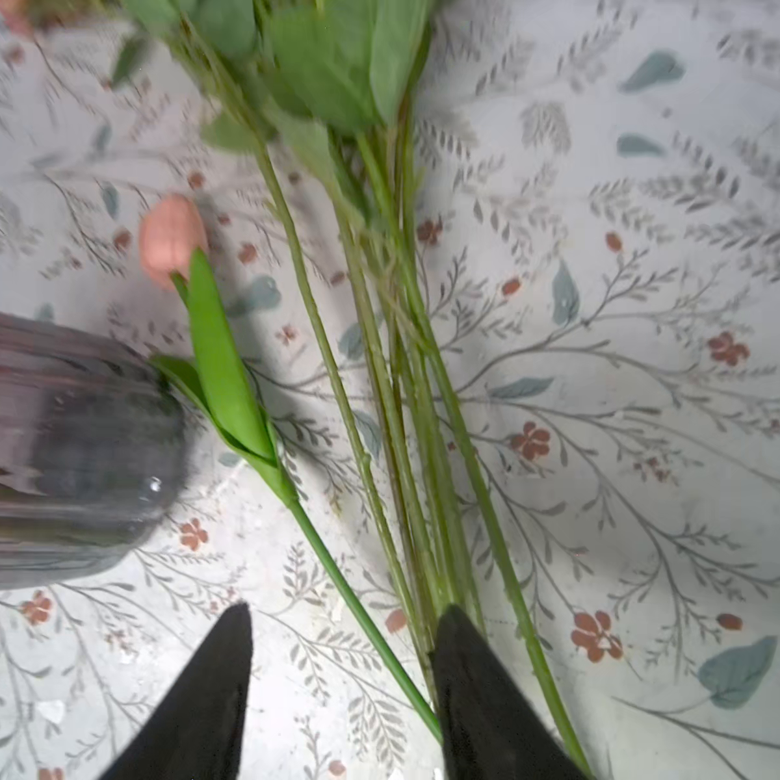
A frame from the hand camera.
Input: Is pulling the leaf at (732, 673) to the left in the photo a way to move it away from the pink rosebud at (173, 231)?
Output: no
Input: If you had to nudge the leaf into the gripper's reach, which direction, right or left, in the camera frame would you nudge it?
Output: left
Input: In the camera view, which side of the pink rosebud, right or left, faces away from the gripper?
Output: left
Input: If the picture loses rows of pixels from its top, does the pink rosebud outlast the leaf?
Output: no
